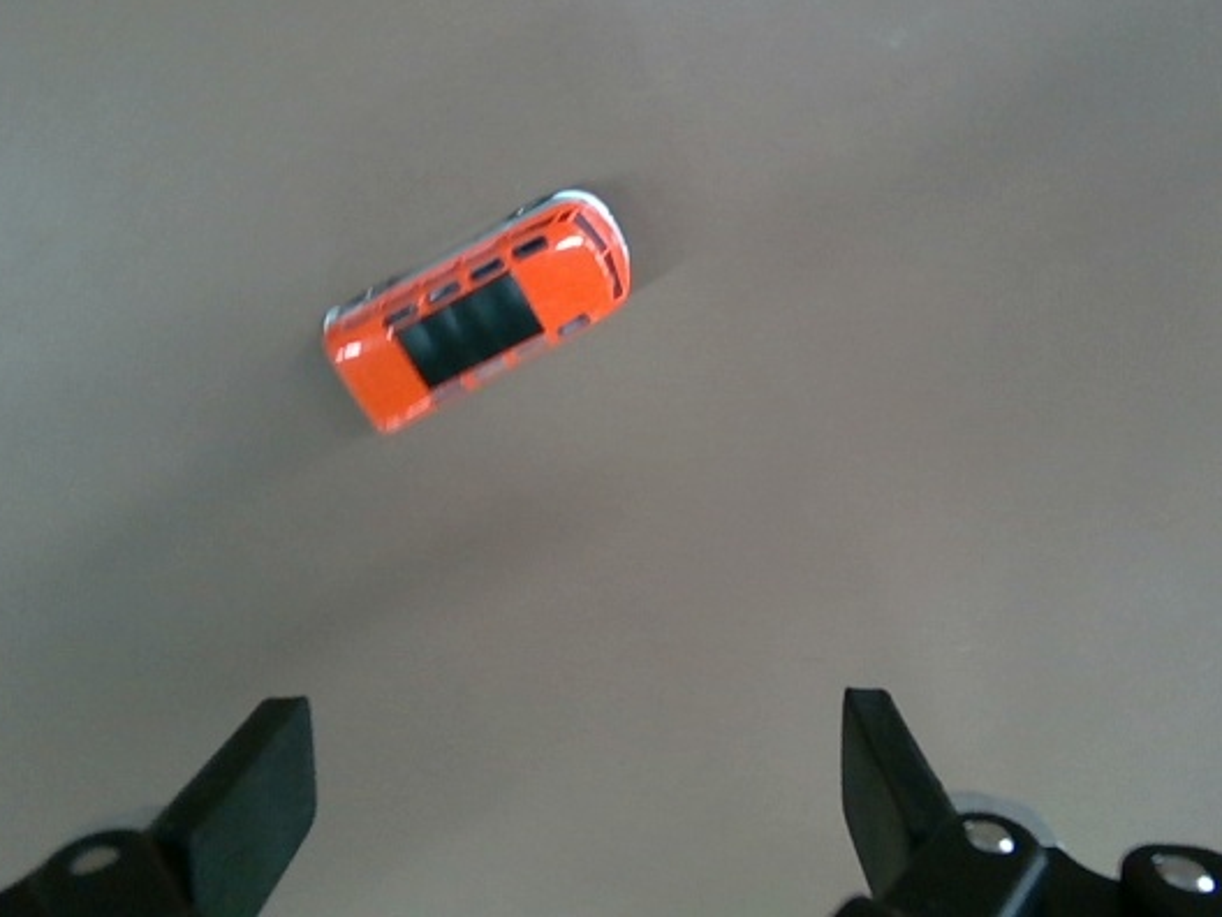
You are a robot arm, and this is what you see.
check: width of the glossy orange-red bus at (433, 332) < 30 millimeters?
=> Nope
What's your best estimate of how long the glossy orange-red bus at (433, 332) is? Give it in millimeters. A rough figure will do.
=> 124
